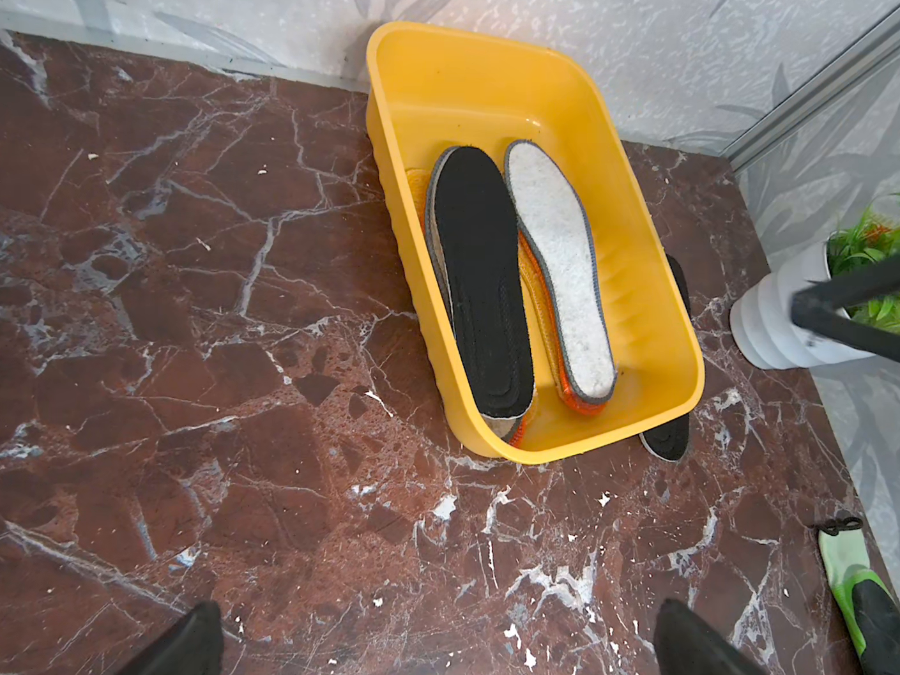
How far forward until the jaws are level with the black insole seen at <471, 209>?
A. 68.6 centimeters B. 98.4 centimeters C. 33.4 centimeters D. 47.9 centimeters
C
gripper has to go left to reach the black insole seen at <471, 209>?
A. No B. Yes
A
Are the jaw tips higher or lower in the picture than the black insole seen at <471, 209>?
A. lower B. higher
A
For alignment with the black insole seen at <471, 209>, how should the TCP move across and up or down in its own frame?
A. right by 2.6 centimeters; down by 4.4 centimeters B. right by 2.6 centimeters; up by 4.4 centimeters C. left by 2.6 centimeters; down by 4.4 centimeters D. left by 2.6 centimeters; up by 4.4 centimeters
B
